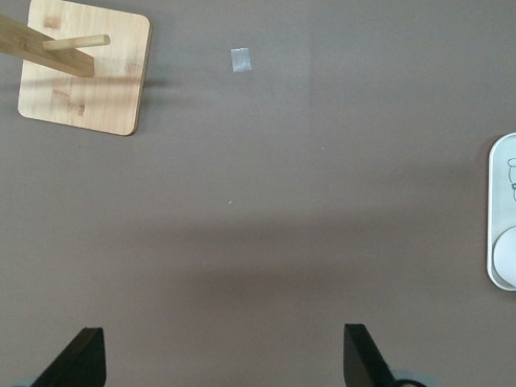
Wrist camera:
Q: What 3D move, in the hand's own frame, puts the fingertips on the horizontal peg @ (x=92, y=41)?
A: Left 5.6 in, up 6.9 in and forward 9.2 in
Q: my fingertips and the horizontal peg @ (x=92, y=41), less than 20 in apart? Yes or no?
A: Yes
